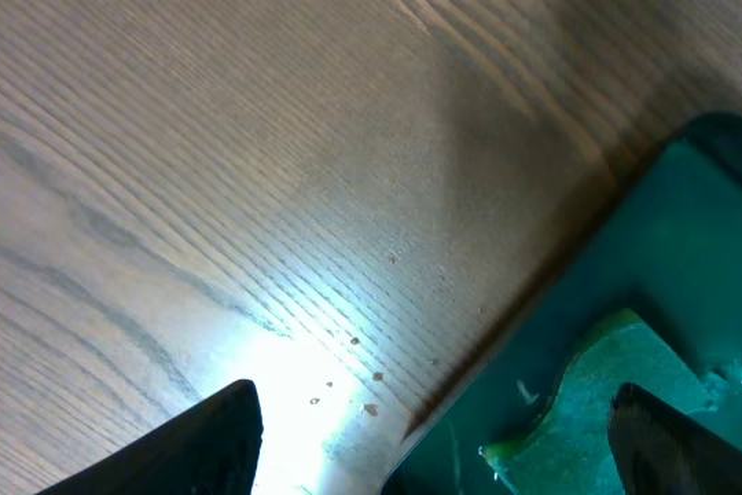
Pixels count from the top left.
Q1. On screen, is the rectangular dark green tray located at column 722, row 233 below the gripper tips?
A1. No.

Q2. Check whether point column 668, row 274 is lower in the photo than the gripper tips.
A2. No.

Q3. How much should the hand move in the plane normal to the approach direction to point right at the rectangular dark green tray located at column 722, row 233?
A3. Move 17 cm right and 3 cm down.

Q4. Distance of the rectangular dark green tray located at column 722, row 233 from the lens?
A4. I'd say 26 cm.

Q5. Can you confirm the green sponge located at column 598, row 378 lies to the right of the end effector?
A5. yes

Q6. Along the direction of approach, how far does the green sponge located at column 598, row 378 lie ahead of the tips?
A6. I'd say 11 cm.

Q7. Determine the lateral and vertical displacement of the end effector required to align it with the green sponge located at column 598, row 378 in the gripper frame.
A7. Move the gripper 9 cm right and 9 cm down.

